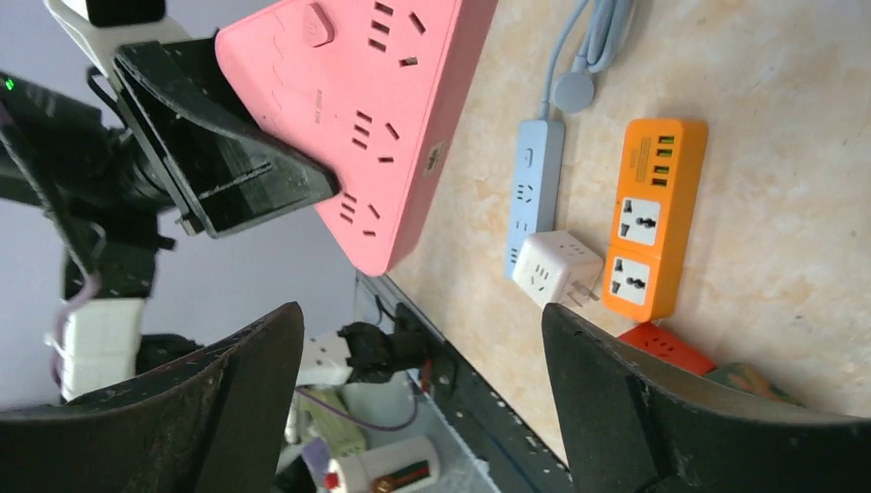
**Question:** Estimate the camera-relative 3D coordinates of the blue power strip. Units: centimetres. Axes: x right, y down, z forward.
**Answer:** [10.1, -9.0, 44.5]

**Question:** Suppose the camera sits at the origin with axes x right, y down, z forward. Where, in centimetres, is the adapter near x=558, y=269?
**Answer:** [10.9, 1.8, 39.4]

